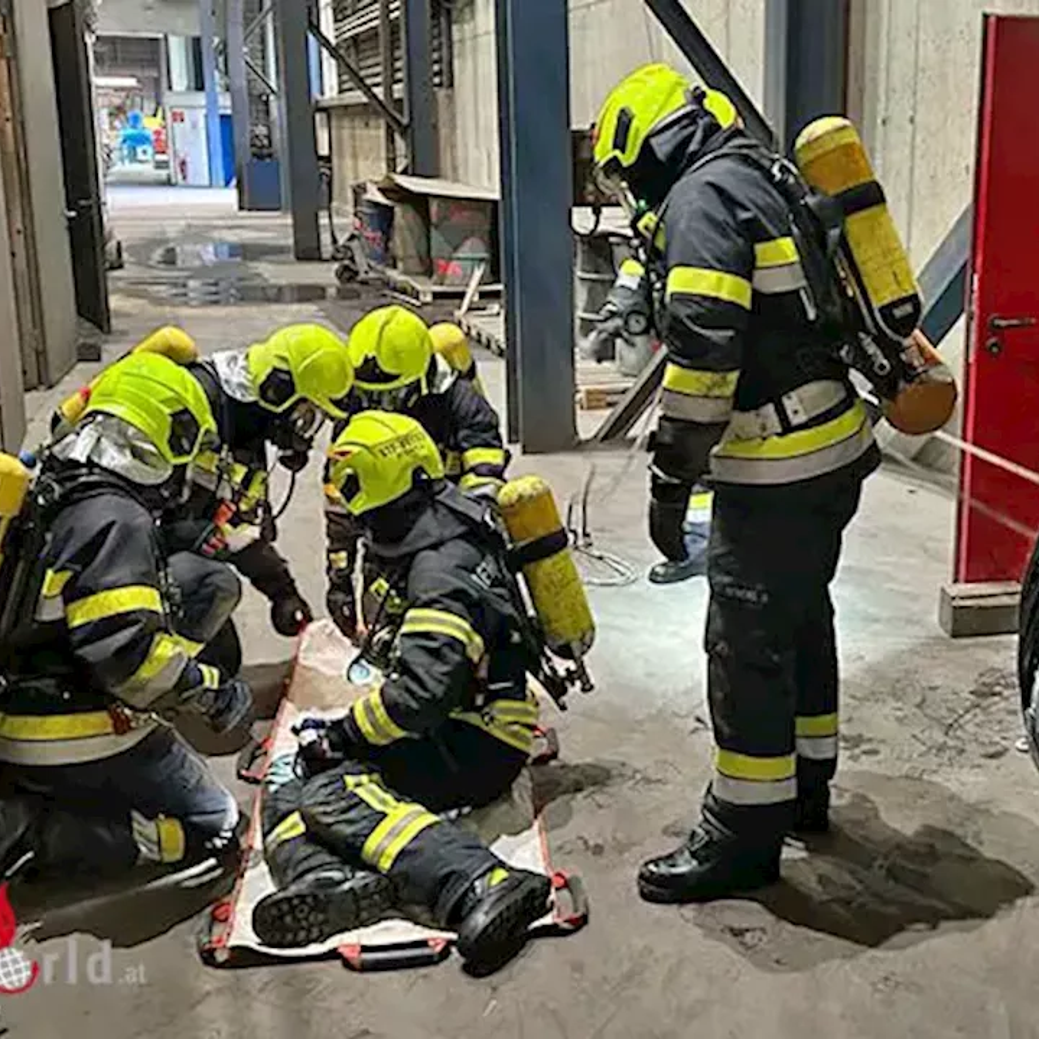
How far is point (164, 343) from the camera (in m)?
3.975
